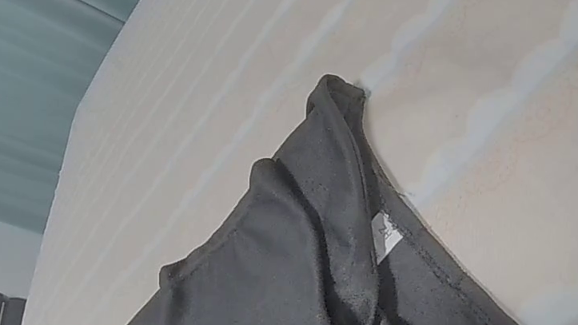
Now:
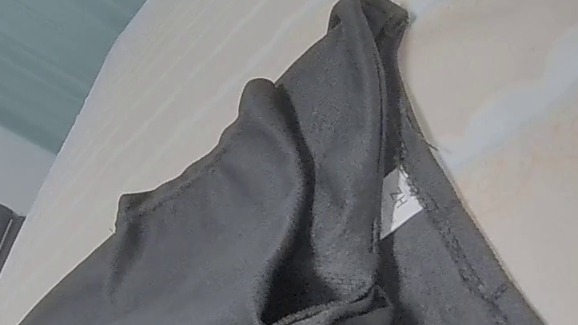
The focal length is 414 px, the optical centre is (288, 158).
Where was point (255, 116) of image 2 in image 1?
[265, 188]
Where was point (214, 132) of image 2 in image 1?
[227, 202]
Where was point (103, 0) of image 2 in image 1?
[55, 71]
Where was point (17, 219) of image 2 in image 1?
[10, 301]
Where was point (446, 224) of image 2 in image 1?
[420, 244]
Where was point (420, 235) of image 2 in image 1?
[404, 255]
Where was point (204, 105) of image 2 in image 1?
[205, 175]
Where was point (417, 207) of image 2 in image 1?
[399, 236]
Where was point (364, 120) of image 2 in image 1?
[351, 182]
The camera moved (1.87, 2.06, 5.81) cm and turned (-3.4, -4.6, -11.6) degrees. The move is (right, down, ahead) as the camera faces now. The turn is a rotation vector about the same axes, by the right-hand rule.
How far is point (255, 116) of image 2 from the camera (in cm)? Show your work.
Match in image 1: (265, 188)
Lens distortion: small
Corrected for the turn = (265, 188) rotated by (3.4, 4.6, 11.6) degrees = (295, 162)
Shift in y = 162 - 116 = 46 px
Pixels from centre = 162 - 158 = 4 px
Depth = (focal length * move down - pixels from centre * move ahead) / shift = (414 * 2.06 - 4 * 5.81) / 46 = (852.84 - 23.24) / 46 = 829.6 / 46 = 18.0 cm
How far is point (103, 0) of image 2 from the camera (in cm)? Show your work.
Match in image 1: (55, 71)
Lens distortion: too large to triangulate
Depth ≈ 165.6 cm
